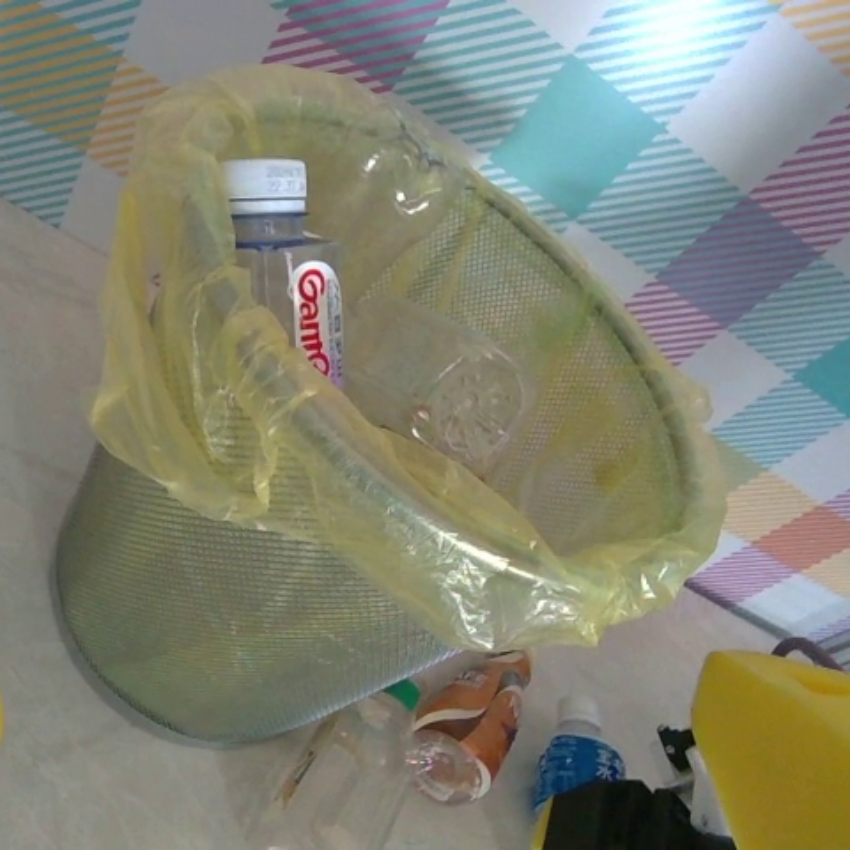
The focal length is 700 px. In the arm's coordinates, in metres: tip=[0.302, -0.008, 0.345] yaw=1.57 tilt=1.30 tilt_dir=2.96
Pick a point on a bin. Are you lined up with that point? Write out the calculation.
Bin: at (227, 604)
Spot straight below the gripper: below the picture
Gap right in the picture: about 0.049 m
Gap up in the picture: about 0.112 m
Picture right, in the arm's axes = (cos(yaw), sin(yaw)) = (cos(1.57), sin(1.57)) = (0.001, 1.000)
Picture up, in the arm's axes = (-sin(yaw), cos(yaw)) = (-1.000, 0.001)
Move = gap right * picture right + gap up * picture up = 0.049 * (0.001, 1.000) + 0.112 * (-1.000, 0.001) = (-0.112, 0.049) m
Target = tip + move = (0.302, -0.008) + (-0.112, 0.049) = (0.190, 0.041) m
Length of the move = sqrt((-0.112)^2 + 0.049^2) = 0.122 m
Lined up (within 0.02 m)? 0.122 >= 0.02, so no
